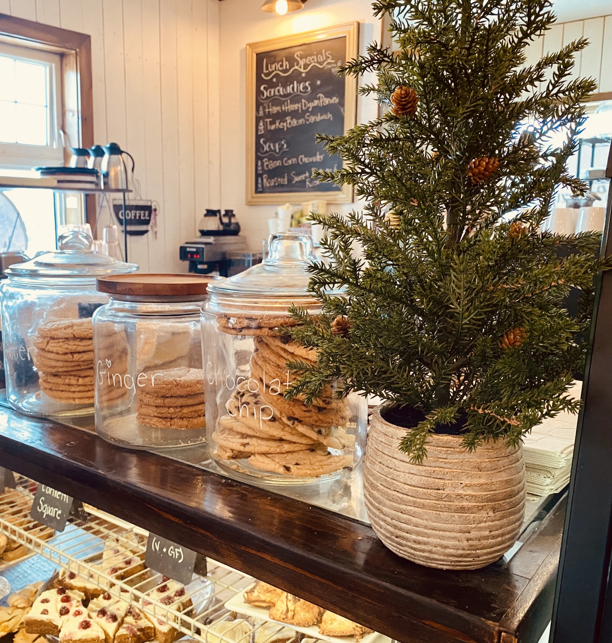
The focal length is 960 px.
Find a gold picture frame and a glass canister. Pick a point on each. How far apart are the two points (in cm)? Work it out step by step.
Gold picture frame: at (252, 104), depth ~ 496.2 cm
Glass canister: at (267, 377), depth ~ 129.5 cm
Difference in the image plane ~ 121.4 cm
Depth difference = 496.2 - 129.5 = 366.7 cm
Total distance = sqrt(difference in the image plane**2 + depth difference**2) = sqrt(121.4**2 + 366.7**2) = 386.3 cm
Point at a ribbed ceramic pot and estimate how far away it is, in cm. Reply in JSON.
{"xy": [443, 497], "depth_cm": 106.2}
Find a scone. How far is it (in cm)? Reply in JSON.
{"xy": [295, 611], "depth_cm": 140.2}
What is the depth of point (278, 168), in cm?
485.7
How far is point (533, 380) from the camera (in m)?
1.05
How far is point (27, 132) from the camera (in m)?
4.15
